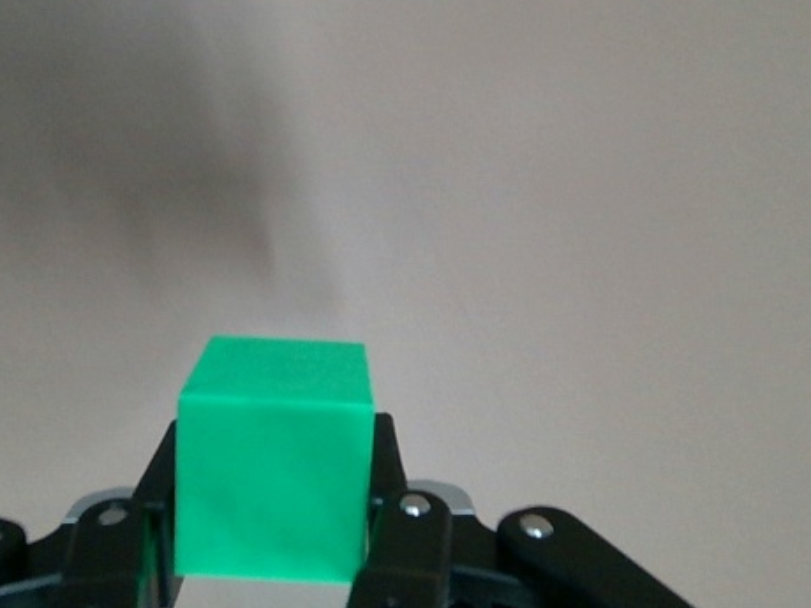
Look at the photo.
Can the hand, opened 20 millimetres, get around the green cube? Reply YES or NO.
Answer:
NO
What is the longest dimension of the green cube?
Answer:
Looks like 47 millimetres.
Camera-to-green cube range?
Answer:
The green cube sits about 115 millimetres away.
